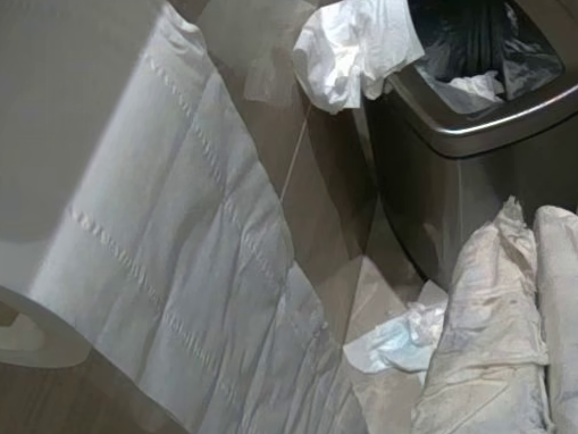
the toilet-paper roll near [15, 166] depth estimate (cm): 19.6
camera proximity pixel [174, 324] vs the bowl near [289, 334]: not in frame
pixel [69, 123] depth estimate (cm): 20.8
